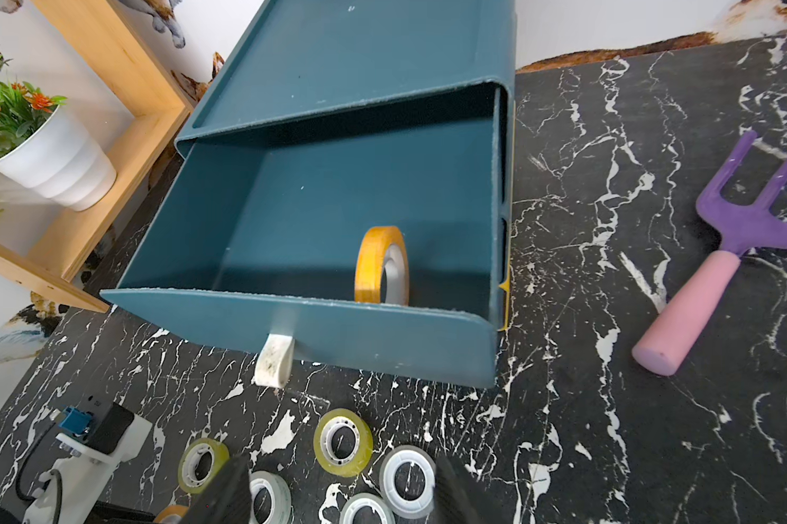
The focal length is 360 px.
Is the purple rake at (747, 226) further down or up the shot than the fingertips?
Up

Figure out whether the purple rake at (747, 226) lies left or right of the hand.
Right

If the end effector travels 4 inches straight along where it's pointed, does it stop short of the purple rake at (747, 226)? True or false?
True

